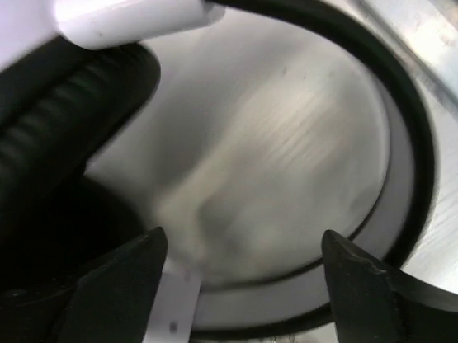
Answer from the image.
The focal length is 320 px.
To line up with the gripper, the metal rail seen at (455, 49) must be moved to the left in this image.
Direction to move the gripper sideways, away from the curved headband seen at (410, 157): left.
